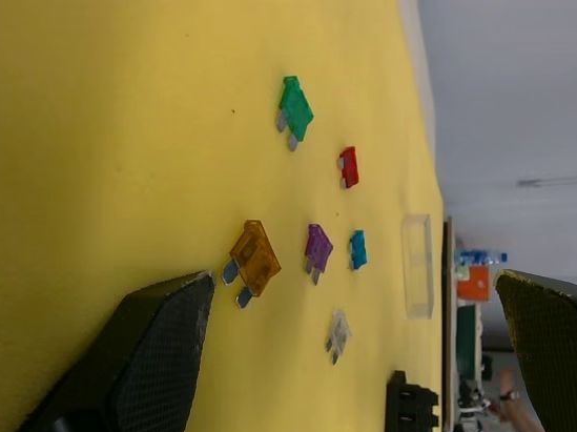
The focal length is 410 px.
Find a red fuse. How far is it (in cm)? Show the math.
Location: (347, 158)
Edges: (345, 148), (350, 186)
Span in the image = √((350 − 345)² + (186 − 148)²) = 38 px
True span ≈ 1.9 cm
Depth = focal length × true span / span in the image = 410 × 1.9 / 38 = 20.5 cm
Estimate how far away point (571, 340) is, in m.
0.07
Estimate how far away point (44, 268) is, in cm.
6.5
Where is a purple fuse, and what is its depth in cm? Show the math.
Location: (318, 247)
Edges: (313, 281), (322, 228)
Span in the image = √((322 − 313)² + (281 − 228)²) = 54 px
True span ≈ 2.2 cm
Depth = focal length × true span / span in the image = 410 × 2.2 / 54 = 16.7 cm
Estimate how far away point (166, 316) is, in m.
0.07
